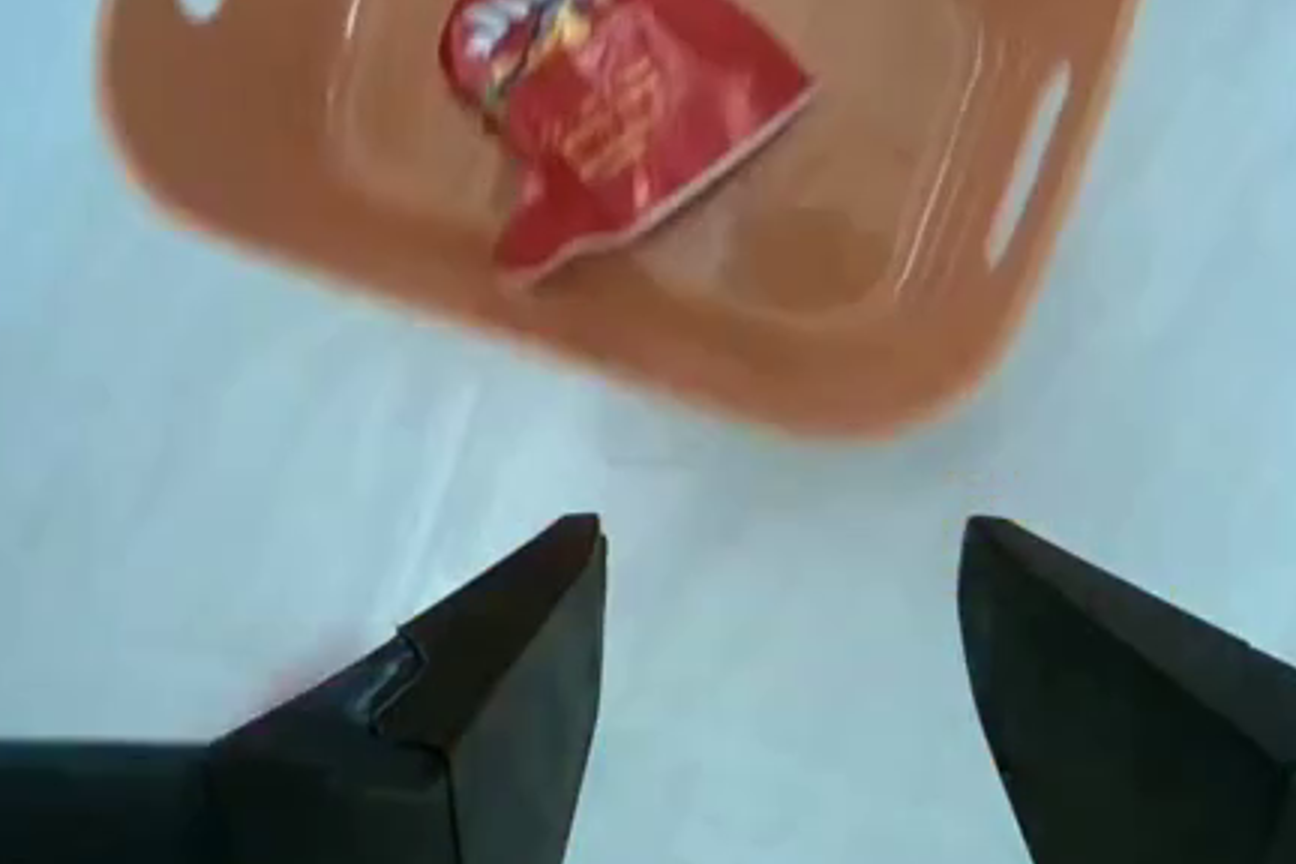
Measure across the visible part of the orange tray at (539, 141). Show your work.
Actual span ≈ 15.4 cm
Opposite edges: (118, 141), (1087, 141)
Span in the image = 1087 - 118 = 969 px
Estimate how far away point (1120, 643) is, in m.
0.073
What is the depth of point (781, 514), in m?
0.213
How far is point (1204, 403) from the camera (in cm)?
19.8
